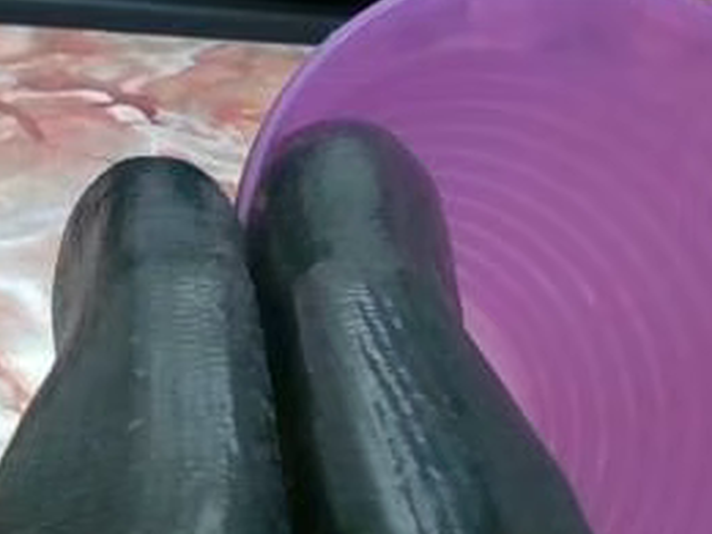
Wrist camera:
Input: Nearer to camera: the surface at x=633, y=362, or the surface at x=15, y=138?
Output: The surface at x=633, y=362.
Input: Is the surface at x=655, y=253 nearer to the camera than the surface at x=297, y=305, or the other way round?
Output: The surface at x=297, y=305.
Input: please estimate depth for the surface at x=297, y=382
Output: Roughly 0.073 meters.
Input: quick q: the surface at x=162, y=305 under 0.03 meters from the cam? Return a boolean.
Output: False
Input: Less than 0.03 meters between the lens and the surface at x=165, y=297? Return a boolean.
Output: False
